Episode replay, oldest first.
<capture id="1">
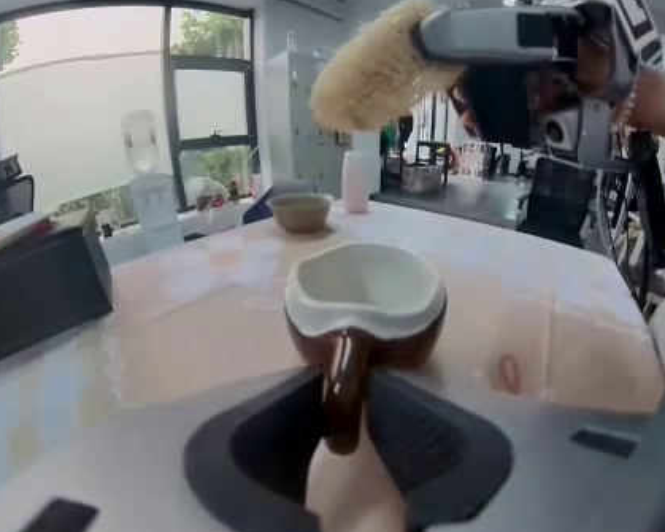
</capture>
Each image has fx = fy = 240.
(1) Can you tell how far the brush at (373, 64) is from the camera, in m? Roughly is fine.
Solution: 0.1
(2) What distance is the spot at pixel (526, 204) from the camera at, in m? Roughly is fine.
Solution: 1.4
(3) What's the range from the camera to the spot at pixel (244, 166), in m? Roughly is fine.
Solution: 2.5
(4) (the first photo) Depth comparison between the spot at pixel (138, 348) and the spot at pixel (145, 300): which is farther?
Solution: spot at pixel (145, 300)
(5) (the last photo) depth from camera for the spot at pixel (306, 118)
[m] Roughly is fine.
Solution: 2.0
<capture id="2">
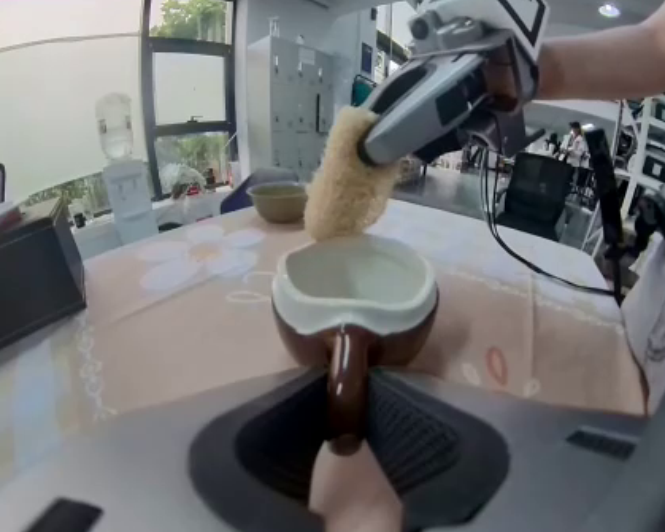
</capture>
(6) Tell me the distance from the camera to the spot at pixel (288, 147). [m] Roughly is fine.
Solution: 2.1
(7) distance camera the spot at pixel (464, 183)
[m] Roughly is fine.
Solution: 3.4
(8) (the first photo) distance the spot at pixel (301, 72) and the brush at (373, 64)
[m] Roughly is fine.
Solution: 2.4
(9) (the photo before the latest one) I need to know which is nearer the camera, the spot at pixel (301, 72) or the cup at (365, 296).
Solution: cup at (365, 296)
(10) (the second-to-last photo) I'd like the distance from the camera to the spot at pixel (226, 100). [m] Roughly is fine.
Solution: 2.0
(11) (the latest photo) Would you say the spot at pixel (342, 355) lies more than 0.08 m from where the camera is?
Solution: yes
